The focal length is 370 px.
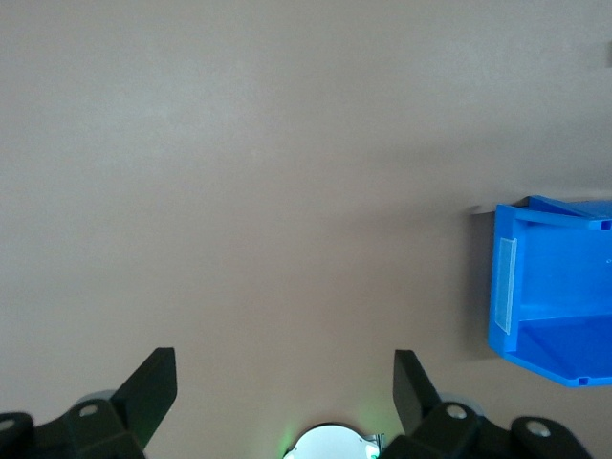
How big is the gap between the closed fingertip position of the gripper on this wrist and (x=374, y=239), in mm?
446

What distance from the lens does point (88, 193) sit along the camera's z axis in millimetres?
576

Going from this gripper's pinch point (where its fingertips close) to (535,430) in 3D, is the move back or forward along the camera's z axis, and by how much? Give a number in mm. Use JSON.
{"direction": "back", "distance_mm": 69}

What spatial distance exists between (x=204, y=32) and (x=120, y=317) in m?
0.476

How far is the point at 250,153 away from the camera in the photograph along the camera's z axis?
0.557 meters

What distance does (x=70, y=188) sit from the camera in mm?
574

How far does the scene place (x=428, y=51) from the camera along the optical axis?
521 millimetres

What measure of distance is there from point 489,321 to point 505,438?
580mm

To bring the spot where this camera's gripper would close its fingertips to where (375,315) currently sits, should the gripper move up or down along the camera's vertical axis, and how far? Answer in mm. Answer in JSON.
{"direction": "down", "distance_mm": 76}

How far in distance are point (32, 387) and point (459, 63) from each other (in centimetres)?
90.3

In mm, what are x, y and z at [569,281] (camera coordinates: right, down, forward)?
(436, 80, 615)

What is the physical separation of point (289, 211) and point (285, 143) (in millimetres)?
104

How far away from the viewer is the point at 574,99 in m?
0.536

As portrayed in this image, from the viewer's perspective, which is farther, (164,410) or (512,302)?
(512,302)

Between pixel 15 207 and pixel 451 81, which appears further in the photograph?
pixel 15 207

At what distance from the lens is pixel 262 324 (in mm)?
633

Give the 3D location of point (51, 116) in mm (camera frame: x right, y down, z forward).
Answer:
(-384, -175, 547)

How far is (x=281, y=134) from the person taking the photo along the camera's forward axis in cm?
55.0

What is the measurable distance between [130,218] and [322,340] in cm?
37.6

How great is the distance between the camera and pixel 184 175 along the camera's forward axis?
22.31 inches

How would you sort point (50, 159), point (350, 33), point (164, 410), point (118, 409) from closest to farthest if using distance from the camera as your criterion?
point (118, 409), point (164, 410), point (350, 33), point (50, 159)

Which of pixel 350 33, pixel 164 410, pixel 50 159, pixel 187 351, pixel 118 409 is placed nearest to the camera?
pixel 118 409

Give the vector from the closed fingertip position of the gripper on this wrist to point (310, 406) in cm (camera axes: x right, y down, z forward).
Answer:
(1.3, 25.7, 51.5)

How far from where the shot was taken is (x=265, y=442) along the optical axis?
2.298 ft

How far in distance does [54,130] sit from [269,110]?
32.5cm

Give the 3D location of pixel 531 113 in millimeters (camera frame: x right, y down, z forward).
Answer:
(327, -177, 541)

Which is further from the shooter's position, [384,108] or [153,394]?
[384,108]
